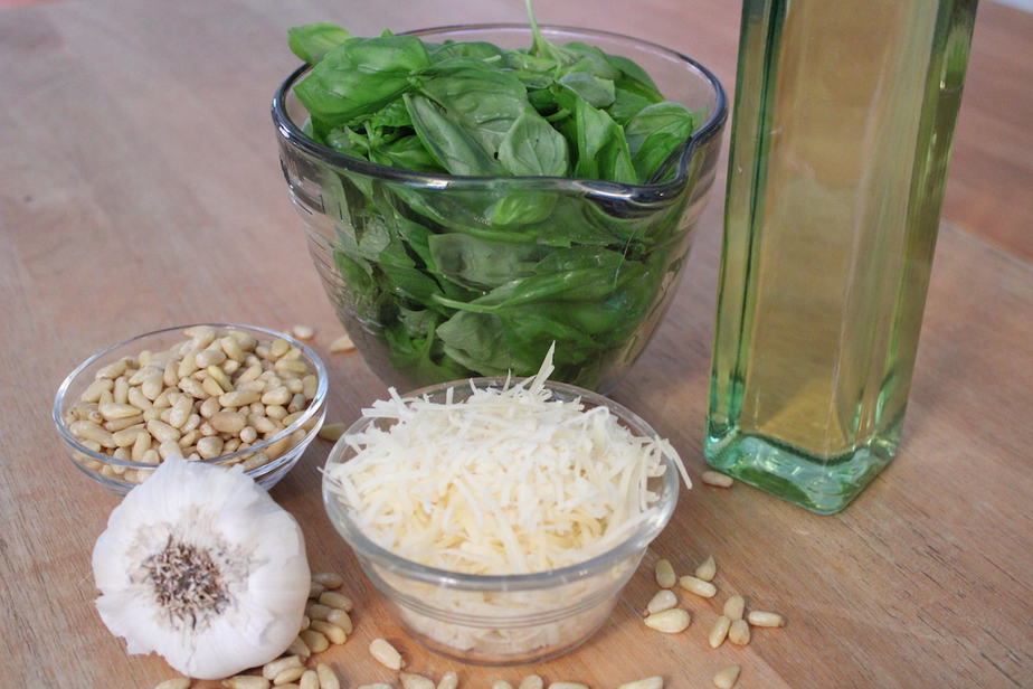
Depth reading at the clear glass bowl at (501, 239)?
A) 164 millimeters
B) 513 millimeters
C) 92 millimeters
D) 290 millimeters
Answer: B
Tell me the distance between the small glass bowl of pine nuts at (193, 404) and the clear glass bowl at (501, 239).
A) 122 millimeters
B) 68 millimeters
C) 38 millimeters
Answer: A
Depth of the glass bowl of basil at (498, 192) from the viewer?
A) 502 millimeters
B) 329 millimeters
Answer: A
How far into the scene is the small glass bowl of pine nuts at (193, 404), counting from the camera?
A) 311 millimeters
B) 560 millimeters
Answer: B
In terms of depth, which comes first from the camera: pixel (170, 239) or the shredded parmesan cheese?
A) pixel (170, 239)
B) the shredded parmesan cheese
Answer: B
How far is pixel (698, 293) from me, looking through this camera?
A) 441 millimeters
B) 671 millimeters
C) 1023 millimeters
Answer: B
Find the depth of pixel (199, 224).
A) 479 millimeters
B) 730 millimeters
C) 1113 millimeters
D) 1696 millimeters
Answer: B
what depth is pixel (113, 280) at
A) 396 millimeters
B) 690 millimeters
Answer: B
